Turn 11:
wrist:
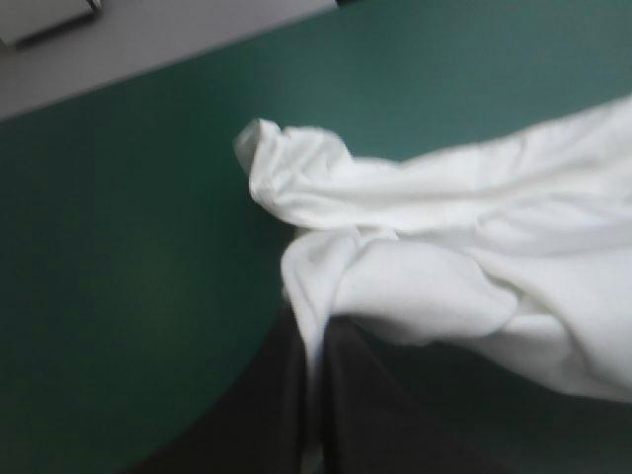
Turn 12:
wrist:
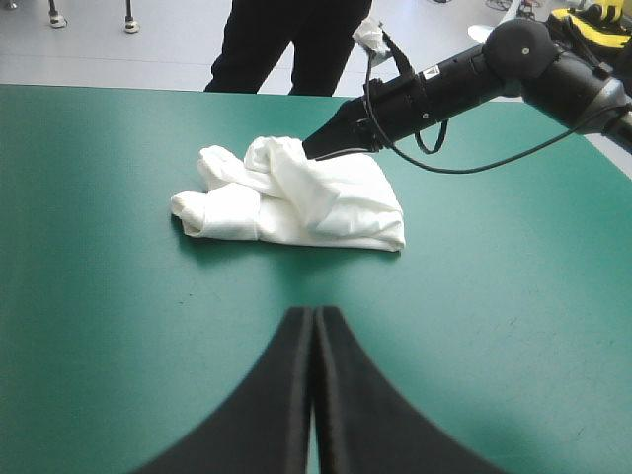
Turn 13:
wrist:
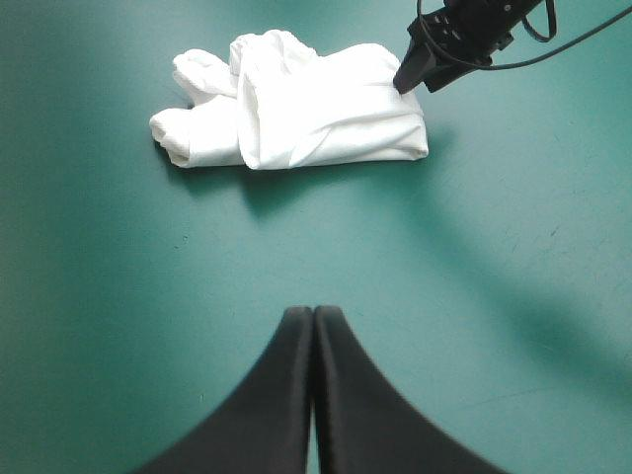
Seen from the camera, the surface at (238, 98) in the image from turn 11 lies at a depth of 0.569 metres.
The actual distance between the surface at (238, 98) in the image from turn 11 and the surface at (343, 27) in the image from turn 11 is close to 0.152 metres.
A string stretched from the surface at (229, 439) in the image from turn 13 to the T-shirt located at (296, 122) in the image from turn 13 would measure 0.427 metres.
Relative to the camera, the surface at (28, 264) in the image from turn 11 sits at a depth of 0.521 metres.
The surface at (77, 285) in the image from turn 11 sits 0.496 metres from the camera.
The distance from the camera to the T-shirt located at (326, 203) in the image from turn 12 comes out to 0.574 metres.
